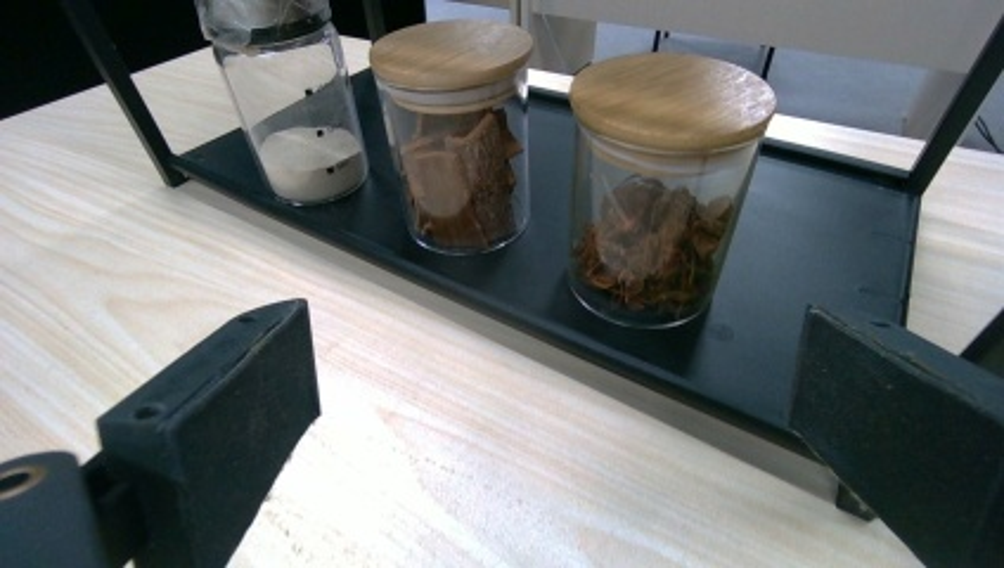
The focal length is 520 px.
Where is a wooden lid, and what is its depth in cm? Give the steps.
Pixel: (664, 100)
Opposite edges: (571, 101), (775, 101)
Size in the image = 775 - 571 = 204 px
Physical size ≈ 6.6 cm
Distance from the camera = focal length · physical size / size in the image = 520 · 6.6 / 204 = 16.8 cm
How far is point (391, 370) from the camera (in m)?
0.212
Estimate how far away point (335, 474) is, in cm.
17.9
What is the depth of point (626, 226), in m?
0.183
